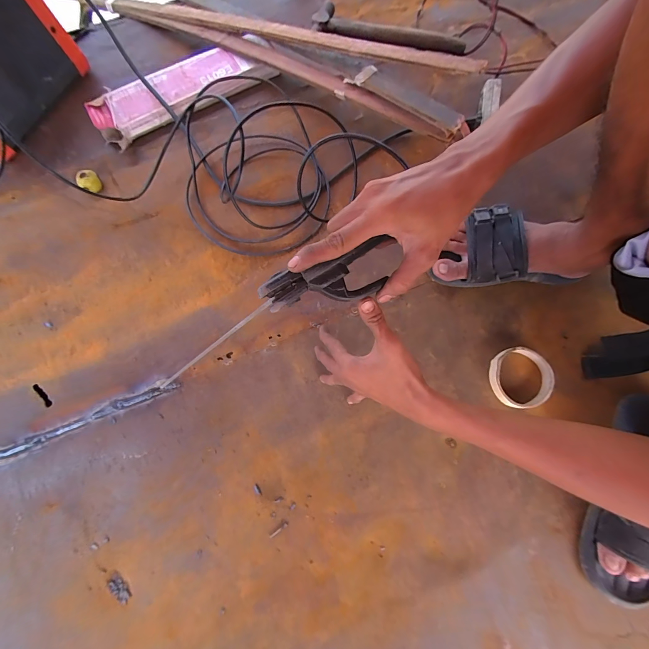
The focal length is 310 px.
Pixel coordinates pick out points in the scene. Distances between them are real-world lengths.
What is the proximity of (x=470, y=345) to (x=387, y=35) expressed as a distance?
60.6 centimetres

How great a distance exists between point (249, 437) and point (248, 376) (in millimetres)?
88

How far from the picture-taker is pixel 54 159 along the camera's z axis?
1.803 ft

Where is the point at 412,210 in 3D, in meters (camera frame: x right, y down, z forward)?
(0.073, -0.094, 0.255)

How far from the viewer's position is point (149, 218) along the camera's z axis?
1.727 feet

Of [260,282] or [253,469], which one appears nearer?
[253,469]

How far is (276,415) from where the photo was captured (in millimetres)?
453

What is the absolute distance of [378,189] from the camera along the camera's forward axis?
265mm

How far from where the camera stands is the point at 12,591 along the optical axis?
40.1 centimetres

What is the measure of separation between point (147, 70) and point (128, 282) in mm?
433

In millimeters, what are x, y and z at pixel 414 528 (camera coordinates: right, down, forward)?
(122, 277, 419)

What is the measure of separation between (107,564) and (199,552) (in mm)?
121

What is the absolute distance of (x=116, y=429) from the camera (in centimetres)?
44.0

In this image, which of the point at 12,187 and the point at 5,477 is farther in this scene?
the point at 12,187

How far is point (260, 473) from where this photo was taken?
17.23 inches

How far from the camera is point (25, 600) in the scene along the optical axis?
0.399 metres

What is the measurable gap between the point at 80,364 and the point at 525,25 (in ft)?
3.320

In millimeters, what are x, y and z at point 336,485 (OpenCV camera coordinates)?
(17, 226, 434)

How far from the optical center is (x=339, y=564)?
411 millimetres

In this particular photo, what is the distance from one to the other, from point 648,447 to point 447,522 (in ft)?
0.833

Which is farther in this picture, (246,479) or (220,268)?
(220,268)
